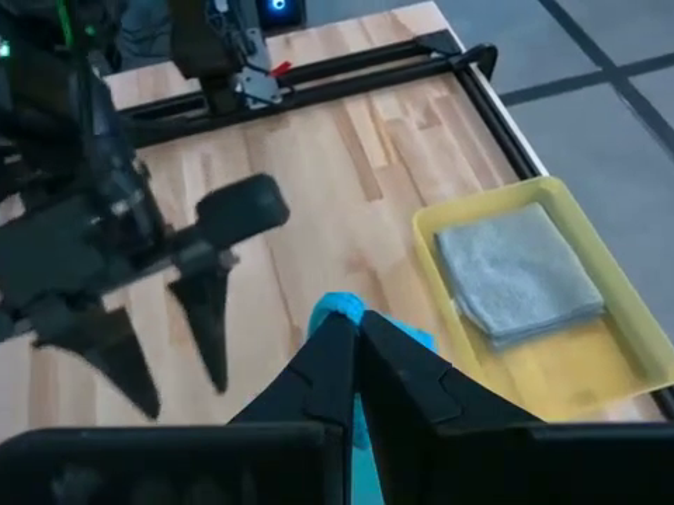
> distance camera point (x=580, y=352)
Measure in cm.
Around 50.7 cm
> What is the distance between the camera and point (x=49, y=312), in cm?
Around 23.5 cm
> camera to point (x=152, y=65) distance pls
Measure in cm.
Around 78.3 cm
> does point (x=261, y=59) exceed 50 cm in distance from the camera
Yes
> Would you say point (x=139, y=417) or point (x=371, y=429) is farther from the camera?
Point (x=139, y=417)
